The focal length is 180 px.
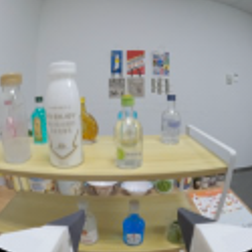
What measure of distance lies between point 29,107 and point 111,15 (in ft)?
4.83

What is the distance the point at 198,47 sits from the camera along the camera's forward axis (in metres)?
1.92

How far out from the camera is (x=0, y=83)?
0.22 m

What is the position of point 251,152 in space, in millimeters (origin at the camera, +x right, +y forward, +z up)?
(1971, 2245, -408)

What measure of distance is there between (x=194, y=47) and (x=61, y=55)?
64.13 inches

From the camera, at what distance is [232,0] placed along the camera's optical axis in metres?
1.60

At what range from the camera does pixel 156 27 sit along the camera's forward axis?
186.2 cm

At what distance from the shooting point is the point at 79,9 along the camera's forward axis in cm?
178.2

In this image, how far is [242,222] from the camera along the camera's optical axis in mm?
434

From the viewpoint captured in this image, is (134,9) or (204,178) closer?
(204,178)

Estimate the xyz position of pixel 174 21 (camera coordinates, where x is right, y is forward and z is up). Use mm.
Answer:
(596, 1845, 1304)

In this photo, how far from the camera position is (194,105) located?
207.1 centimetres

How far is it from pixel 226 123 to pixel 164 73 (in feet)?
3.64

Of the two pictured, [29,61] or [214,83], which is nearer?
[29,61]

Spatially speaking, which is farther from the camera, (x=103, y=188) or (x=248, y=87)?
(x=248, y=87)

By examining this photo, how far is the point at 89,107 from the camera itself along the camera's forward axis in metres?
2.04

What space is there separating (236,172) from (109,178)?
9.158 ft

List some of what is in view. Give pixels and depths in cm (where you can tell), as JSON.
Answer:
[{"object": "wooden top shelf", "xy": [93, 166], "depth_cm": 24.6}, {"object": "white bottle", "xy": [63, 116], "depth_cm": 22.2}, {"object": "green-labelled clear bottle", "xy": [128, 134]}, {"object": "clear vodka bottle", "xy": [170, 122]}, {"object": "small blue bottle", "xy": [134, 226], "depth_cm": 26.7}]
